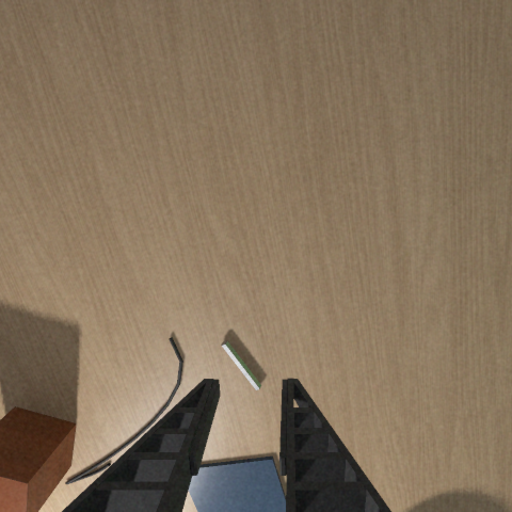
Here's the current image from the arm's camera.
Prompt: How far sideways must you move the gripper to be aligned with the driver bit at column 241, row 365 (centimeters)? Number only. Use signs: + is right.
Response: -2.3

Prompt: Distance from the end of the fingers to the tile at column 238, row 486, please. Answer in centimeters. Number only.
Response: 24.4

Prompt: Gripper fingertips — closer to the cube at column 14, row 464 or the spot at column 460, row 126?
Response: spot at column 460, row 126

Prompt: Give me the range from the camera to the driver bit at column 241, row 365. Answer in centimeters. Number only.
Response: 26.0

